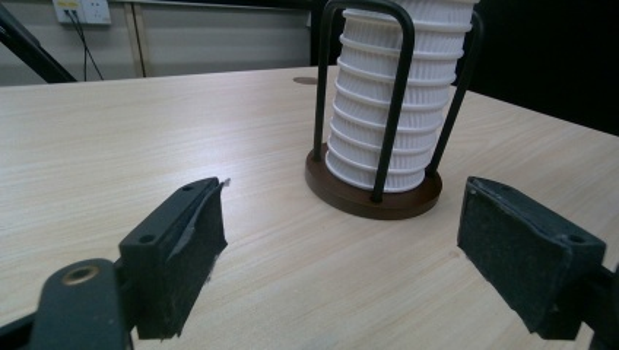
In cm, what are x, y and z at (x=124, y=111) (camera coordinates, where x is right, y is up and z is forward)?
(-19.9, 6.9, 33.8)

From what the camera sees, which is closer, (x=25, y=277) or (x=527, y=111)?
(x=25, y=277)

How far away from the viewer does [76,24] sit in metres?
1.212

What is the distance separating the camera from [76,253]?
6.58 inches

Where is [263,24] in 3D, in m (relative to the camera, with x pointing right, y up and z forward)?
(-0.243, 0.794, 1.655)

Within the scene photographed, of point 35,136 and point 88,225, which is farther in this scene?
point 35,136

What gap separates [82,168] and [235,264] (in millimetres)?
158

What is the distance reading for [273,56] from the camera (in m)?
1.774

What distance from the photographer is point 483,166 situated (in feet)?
0.979

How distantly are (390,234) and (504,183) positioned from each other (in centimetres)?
14.2

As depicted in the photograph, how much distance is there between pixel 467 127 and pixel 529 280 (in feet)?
1.192

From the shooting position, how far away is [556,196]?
0.866ft

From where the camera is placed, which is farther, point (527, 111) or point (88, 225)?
point (527, 111)

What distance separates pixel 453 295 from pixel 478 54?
0.493 feet

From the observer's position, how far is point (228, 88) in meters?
0.442

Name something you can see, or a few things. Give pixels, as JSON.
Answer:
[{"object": "dark wire holder", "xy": [374, 197]}]

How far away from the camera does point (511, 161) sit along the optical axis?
31.5 cm

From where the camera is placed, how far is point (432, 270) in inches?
7.03
